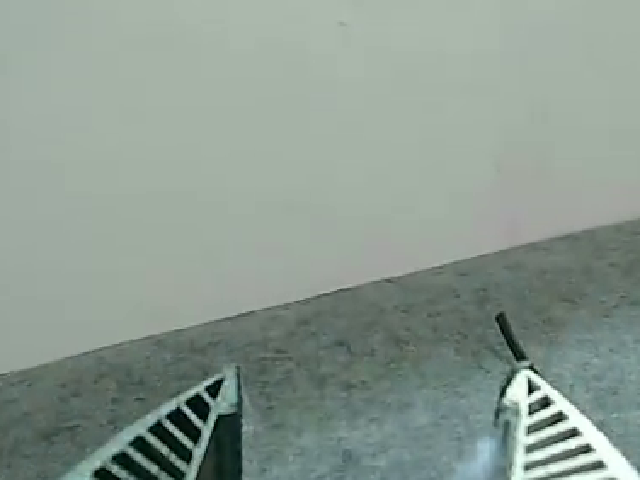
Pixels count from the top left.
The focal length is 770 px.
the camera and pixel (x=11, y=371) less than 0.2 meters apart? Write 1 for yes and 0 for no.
0
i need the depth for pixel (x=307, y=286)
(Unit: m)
0.447 meters
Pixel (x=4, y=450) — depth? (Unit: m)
0.318 meters
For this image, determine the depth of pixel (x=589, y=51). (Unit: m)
0.487 meters
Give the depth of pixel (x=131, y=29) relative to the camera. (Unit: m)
0.350 meters
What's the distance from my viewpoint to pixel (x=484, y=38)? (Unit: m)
0.445 meters
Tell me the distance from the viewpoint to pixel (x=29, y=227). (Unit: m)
0.359 meters
